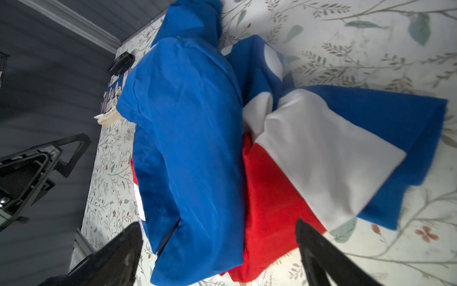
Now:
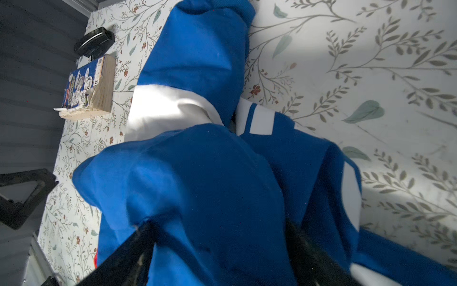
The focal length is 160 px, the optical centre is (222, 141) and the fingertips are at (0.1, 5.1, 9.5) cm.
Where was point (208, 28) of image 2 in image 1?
[188, 9]
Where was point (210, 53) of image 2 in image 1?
[191, 21]
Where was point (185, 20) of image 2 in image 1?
[175, 9]
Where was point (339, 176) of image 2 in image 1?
[262, 51]
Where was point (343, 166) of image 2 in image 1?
[264, 45]
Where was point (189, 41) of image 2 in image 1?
[179, 19]
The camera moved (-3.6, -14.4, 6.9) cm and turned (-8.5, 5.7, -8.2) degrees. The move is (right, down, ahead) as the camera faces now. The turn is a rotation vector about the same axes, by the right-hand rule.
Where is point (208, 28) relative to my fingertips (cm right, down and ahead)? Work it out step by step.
In image 1: (188, 9)
Lens distortion: small, but non-square pixels can throw off triangulation
Depth by eye ≈ 14.9 cm
Right of the camera ≈ -1.3 cm
Down from the camera ≈ -9.8 cm
Offset = (right, down, depth) - fingertips = (-1.3, -9.8, 14.9) - (0.1, 5.1, 9.5) = (-1.4, -14.9, 5.4) cm
Would the fingertips close on that exact spot? no
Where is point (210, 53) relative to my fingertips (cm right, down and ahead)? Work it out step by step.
In image 1: (191, 21)
Lens distortion: small, but non-square pixels can throw off triangulation
Depth by eye ≈ 14.8 cm
Right of the camera ≈ -1.1 cm
Down from the camera ≈ -7.5 cm
Offset = (right, down, depth) - fingertips = (-1.1, -7.5, 14.8) - (0.1, 5.1, 9.5) = (-1.2, -12.6, 5.3) cm
Would the fingertips close on that exact spot? no
